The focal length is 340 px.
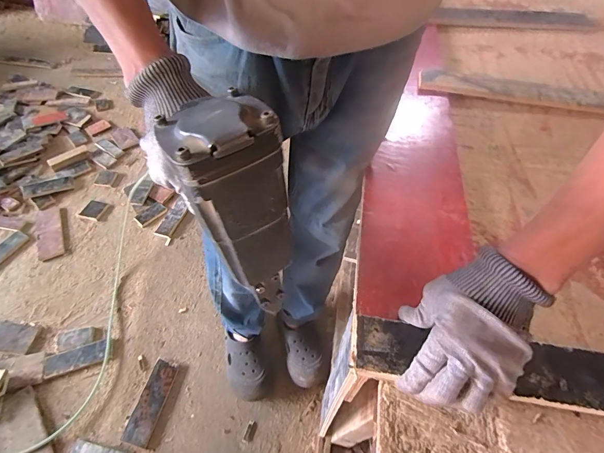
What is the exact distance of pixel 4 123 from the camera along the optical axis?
1.662 m

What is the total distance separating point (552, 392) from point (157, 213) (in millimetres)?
1299

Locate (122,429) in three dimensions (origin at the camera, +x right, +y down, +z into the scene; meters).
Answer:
(-0.472, 0.533, 0.858)

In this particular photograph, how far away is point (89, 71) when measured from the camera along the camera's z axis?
207.8 centimetres

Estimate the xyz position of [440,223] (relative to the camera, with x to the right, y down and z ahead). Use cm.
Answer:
(19.9, -0.4, 51.1)

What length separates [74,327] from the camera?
3.358 feet

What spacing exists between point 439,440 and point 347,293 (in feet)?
2.348

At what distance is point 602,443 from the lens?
1.183 feet

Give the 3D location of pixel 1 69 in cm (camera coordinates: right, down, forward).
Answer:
(-190.9, -99.8, 201.2)

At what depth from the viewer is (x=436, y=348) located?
33.1cm

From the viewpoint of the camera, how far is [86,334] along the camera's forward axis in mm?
1009

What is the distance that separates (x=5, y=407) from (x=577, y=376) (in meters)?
1.224

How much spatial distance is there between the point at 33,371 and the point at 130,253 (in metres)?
0.449

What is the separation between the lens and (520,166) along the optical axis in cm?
61.4

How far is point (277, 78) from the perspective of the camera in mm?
420

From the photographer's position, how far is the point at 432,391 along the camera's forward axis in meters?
0.323

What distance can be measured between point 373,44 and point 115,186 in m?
1.369

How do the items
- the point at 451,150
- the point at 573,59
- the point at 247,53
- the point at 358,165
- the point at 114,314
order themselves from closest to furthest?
the point at 247,53 < the point at 358,165 < the point at 451,150 < the point at 573,59 < the point at 114,314

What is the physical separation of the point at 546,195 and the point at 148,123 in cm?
60.5

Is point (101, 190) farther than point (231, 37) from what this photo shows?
Yes

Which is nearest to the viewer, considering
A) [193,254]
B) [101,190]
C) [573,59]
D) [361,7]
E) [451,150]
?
[361,7]

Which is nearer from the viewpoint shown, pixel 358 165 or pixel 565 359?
pixel 565 359

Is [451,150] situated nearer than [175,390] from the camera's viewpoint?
Yes
